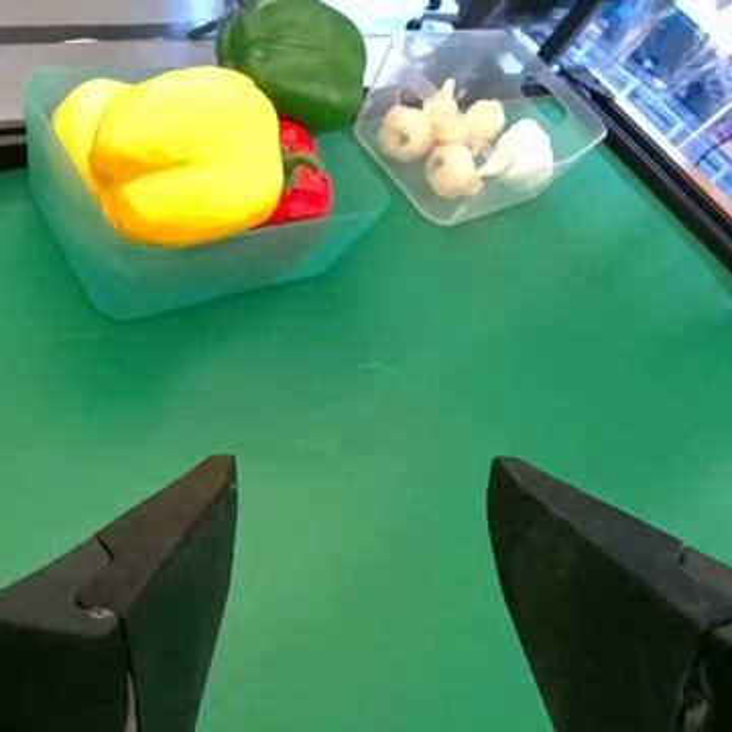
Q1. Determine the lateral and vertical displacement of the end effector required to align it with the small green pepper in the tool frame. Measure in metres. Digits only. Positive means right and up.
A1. (-0.006, 0.102)

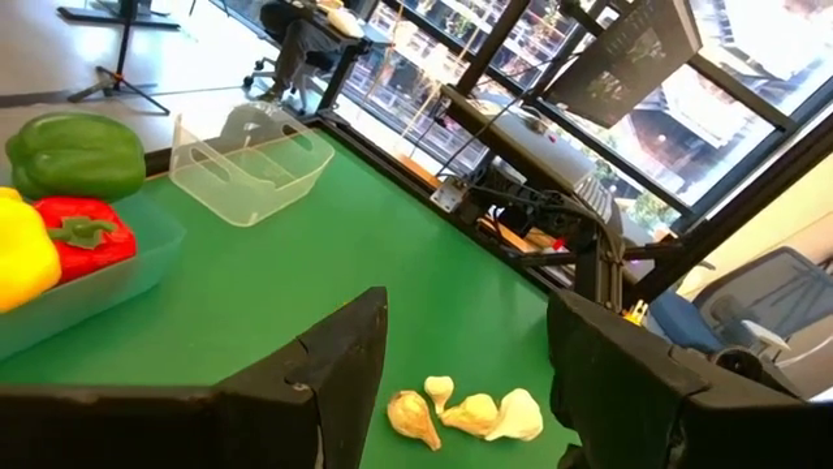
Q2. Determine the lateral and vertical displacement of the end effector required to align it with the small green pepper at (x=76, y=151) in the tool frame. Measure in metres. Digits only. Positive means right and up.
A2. (-0.281, 0.008)

